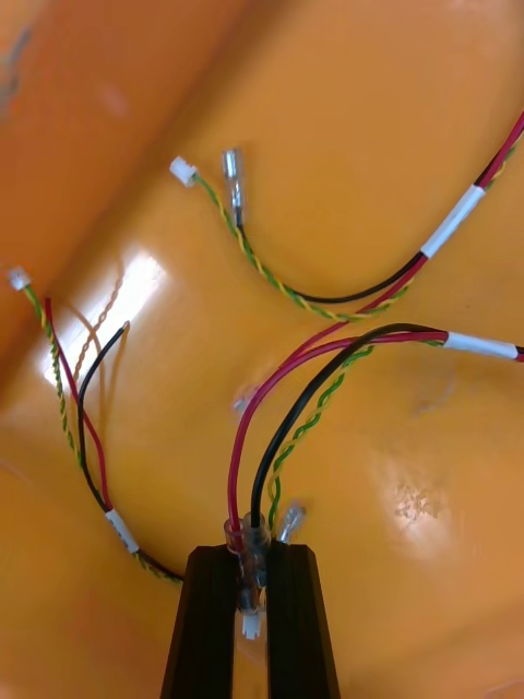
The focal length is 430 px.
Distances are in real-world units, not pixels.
(1) Please estimate how far the spot at pixel (22,114) lies from the spot at pixel (190,367). A rough figure will do.
Solution: 97 mm
(2) Please estimate how far the spot at pixel (193,237) lies from the spot at pixel (145,167). A rough figure will do.
Solution: 26 mm
(3) Please estimate how far the spot at pixel (273,237) lies from the spot at pixel (462,553). A rough figure will do.
Solution: 146 mm
